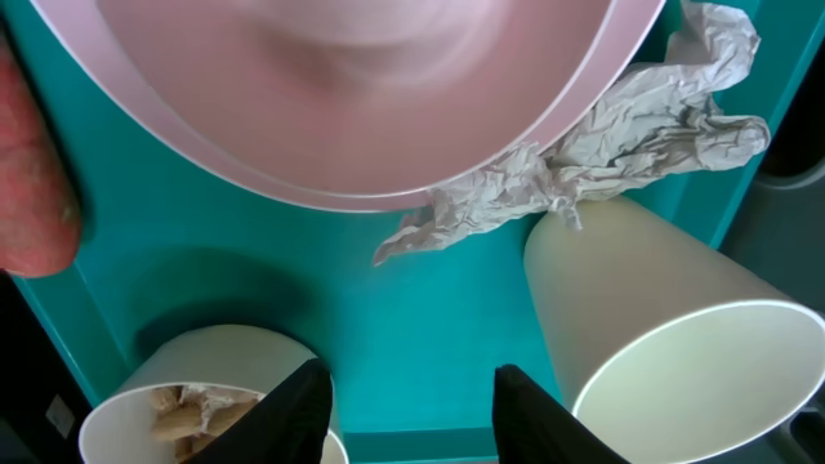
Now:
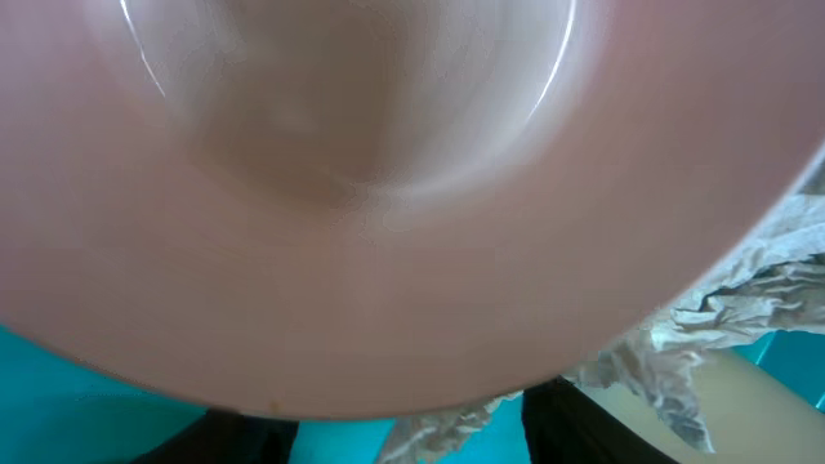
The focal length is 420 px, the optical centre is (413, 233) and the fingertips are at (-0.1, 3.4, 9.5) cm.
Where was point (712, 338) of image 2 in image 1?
[612, 185]
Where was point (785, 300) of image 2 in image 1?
[659, 153]
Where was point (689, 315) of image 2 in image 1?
[599, 170]
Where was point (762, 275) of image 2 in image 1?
[648, 139]
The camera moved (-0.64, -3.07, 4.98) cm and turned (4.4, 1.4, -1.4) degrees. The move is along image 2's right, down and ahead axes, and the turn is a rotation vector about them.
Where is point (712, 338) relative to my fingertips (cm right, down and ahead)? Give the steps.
In image 1: (612, 185)
Lens distortion: small
Without the rotation = (612, 185) rotated by (-4.4, -1.4, 1.4) degrees = (599, 222)
Disparity in y = 222 - 338 = -116 px
Pixels from centre = 222 - 233 = -11 px
Depth = (focal length · move down - pixels from centre · move ahead) / disparity = (420 · (-3.07) - (-11) · 4.98) / (-116) = (-1289.4 - (-54.78)) / (-116) = -1234.62 / (-116) = 10.6 cm
Right of the camera = (x - centre x) · depth / focal length = (712 - 413) · 10.6 / 420 = 7.5 cm
Down from the camera = (y - centre y) · depth / focal length = (338 - 233) · 10.6 / 420 = 2.6 cm
From the fingertips = (right, down, depth) - fingertips = (7.5, 2.6, 10.6) - (-0.1, 3.4, 9.5) = (7.6, -0.8, 1.1) cm
Between the fingers? no
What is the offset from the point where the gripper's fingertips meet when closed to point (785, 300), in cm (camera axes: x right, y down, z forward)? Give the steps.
In image 1: (659, 153)
Lens distortion: small
Without the rotation = (659, 153) rotated by (-4.4, -1.4, 1.4) degrees = (644, 193)
Disparity in x = 644 - 785 = -141 px
Pixels from centre = 644 - 413 = 231 px
Depth = (focal length · move right - pixels from centre · move ahead) / disparity = (420 · (-0.64) - 231 · 4.98) / (-141) = (-268.8 - 1150.38) / (-141) = -1419.18 / (-141) = 10.1 cm
Right of the camera ≈ 9.1 cm
Down from the camera ≈ 1.7 cm
From the fingertips = (right, down, depth) - fingertips = (9.1, 1.7, 10.1) - (-0.1, 3.4, 9.5) = (9.2, -1.7, 0.6) cm
Between the fingers? no
